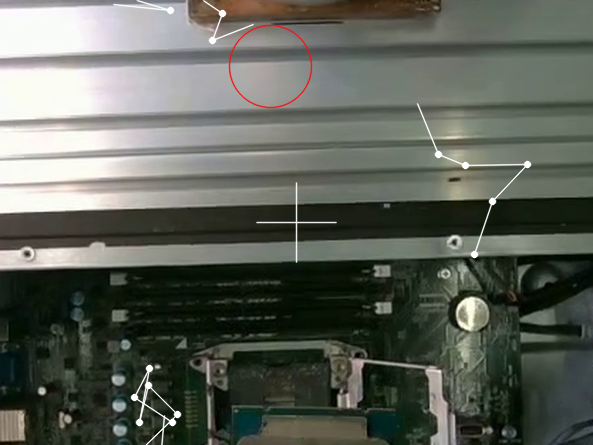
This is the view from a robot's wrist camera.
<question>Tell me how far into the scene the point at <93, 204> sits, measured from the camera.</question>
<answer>35.1 centimetres</answer>
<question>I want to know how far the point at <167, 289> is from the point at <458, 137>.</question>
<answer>20.5 centimetres</answer>
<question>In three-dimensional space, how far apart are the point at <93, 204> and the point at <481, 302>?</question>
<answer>24.3 centimetres</answer>
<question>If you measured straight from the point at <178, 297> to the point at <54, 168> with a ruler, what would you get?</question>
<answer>11.8 centimetres</answer>
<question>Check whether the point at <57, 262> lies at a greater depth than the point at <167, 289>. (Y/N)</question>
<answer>N</answer>
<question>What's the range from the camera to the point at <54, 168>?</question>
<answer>35.2 centimetres</answer>
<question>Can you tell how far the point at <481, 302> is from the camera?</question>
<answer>32.8 centimetres</answer>
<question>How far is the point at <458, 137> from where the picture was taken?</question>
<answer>36.5 centimetres</answer>
